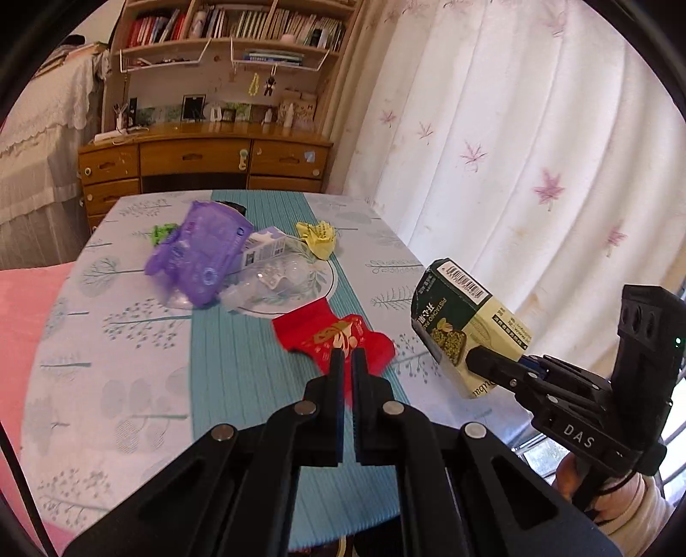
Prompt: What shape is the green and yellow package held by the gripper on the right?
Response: A rectangular box

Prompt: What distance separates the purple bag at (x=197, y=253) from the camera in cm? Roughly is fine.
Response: ~28 cm

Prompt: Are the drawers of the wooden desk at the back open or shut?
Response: Shut

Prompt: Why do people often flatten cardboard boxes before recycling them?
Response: Flattened boxes take up less space in the bin.

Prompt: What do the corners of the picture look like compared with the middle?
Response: Dark and cut off by a round black edge

